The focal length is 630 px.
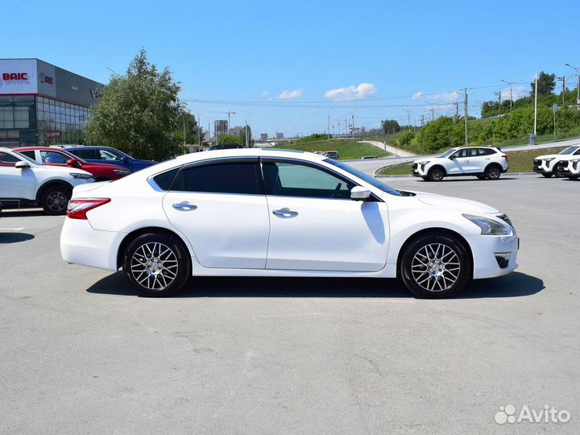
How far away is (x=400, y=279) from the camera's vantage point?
728 centimetres

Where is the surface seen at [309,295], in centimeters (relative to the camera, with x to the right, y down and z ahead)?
(22, 88, 714)

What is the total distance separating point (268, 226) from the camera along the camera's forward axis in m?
6.82

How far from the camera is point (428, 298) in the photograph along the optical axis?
6.87m

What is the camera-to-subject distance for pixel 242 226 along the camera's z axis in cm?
686

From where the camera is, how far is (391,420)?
12.9ft

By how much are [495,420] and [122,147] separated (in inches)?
1713

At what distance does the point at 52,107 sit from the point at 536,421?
6275cm

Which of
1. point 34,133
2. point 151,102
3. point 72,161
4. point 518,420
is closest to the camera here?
point 518,420

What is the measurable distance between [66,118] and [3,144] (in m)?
10.6

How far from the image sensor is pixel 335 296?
23.3 ft

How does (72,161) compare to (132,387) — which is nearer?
(132,387)

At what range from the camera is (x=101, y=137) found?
44.3m

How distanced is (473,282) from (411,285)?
139 centimetres

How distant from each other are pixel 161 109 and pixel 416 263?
1585 inches

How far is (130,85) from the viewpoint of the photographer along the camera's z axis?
1726 inches

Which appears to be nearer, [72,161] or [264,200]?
[264,200]

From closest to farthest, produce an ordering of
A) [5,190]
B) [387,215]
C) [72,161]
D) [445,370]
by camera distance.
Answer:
[445,370]
[387,215]
[5,190]
[72,161]

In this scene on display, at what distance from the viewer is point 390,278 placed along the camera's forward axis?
7.27m

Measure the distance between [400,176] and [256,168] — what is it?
32.2m

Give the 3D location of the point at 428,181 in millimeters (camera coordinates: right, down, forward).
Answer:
(6965, -1797, 31688)

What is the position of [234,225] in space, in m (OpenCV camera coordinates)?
(-0.61, 0.09, 6.87)

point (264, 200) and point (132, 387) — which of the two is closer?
point (132, 387)
